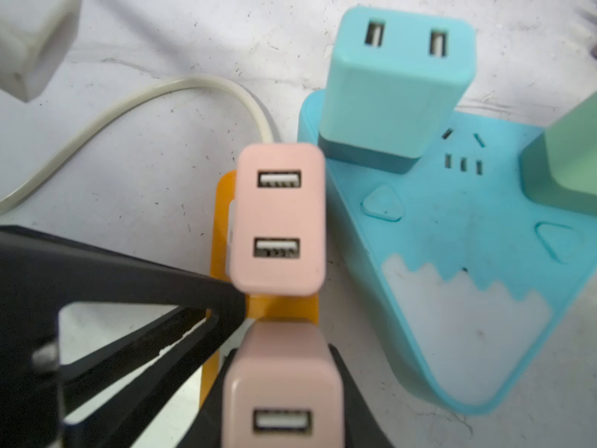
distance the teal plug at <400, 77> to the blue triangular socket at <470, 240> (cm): 6.4
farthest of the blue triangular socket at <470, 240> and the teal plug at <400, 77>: blue triangular socket
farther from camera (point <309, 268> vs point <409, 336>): point <409, 336>
